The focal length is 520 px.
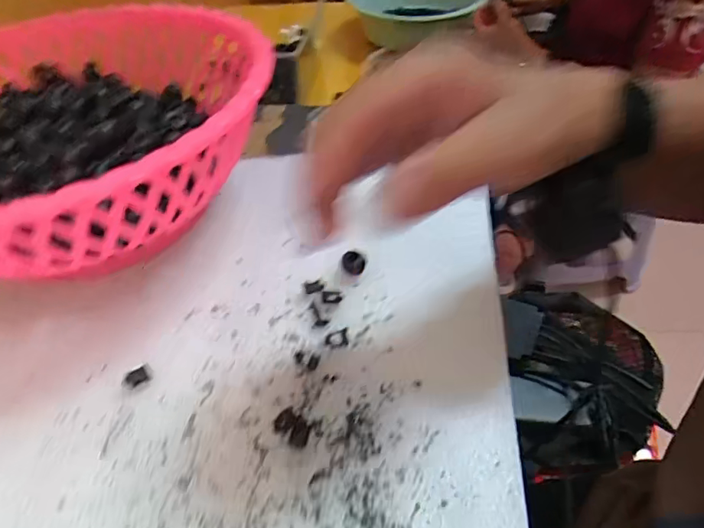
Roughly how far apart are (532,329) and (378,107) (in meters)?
0.511

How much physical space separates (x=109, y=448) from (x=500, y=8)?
0.990 metres

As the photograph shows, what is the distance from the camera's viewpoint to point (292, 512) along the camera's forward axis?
0.254 m

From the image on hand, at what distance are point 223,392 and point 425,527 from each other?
0.132 m

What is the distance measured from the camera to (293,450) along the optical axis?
0.274 metres

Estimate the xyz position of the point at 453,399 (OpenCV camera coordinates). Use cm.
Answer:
(5.7, 7.6, 29.1)

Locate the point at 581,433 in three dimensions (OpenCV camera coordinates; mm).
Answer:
(255, 188, 574)

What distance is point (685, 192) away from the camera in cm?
32.3

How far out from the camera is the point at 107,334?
330mm

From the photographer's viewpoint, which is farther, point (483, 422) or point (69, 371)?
point (69, 371)

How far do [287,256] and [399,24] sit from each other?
92.2 centimetres

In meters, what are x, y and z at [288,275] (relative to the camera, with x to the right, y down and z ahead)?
(-0.044, 0.008, 0.361)

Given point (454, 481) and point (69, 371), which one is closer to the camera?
point (454, 481)

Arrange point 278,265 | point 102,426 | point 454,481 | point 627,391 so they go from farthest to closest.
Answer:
point 627,391
point 278,265
point 102,426
point 454,481

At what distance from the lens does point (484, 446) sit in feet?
0.887

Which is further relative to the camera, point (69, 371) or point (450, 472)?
point (69, 371)

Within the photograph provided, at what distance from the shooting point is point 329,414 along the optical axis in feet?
0.943

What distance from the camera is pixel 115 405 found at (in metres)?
0.295

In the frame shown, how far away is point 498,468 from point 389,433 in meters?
0.058

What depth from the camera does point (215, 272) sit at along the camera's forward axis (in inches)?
14.33

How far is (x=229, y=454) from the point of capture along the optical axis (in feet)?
0.901

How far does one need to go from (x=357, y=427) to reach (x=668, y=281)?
576 mm

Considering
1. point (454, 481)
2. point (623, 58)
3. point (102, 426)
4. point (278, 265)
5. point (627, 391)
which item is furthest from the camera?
point (623, 58)
